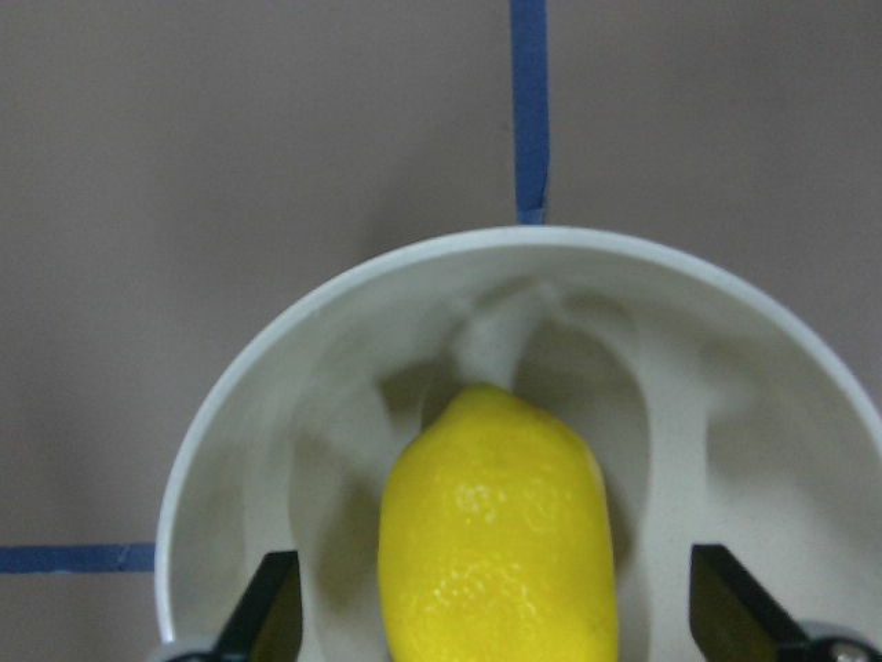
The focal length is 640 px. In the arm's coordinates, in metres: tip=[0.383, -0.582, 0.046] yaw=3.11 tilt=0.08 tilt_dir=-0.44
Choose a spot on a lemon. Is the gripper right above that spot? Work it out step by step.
Lemon: pixel (494, 559)
Where the gripper would land: (490, 561)
Offset right in the image ≈ 0.001 m
Offset up in the image ≈ 0.007 m
Image right, in the arm's axes = (cos(yaw), sin(yaw)) = (cos(3.11), sin(3.11)) = (-1.000, 0.032)
Image up, in the arm's axes = (-sin(yaw), cos(yaw)) = (-0.032, -1.000)
Move = offset right × image right + offset up × image up = 0.001 × (-1.000, 0.032) + 0.007 × (-0.032, -1.000) = (-0.001, -0.007) m
Target = tip + move = (0.383, -0.582) + (-0.001, -0.007) = (0.382, -0.589) m
Distance to move = √((-0.001)² + (-0.007)²) = 0.007 m
Lined up (within 0.02 m)? 0.007 < 0.02, so yes
